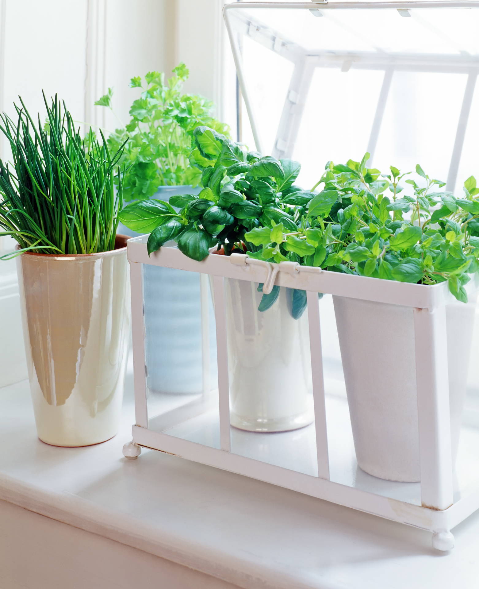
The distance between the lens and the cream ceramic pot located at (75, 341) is 36.9 inches.
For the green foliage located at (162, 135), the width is 5.9 inches.
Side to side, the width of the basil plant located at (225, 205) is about 6.8 inches.
